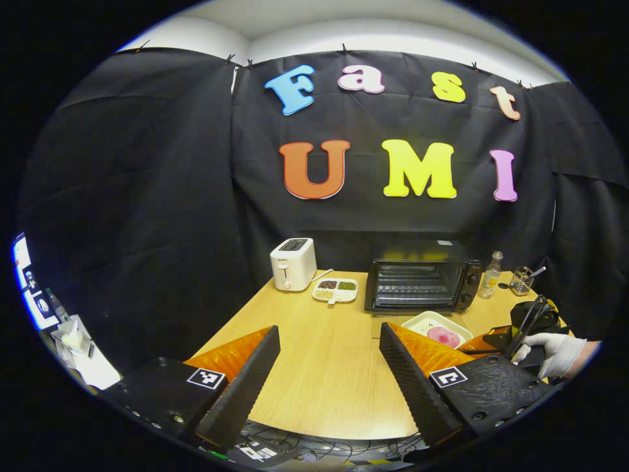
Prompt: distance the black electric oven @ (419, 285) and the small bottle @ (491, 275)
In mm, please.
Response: About 265 mm

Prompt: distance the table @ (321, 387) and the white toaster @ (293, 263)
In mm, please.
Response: About 451 mm

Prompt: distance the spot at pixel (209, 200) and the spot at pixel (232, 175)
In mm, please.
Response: About 189 mm

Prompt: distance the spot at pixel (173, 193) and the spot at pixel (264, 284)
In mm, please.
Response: About 689 mm

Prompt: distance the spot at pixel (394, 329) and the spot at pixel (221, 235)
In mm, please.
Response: About 885 mm

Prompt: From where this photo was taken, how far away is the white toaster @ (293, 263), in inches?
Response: About 27.3 in

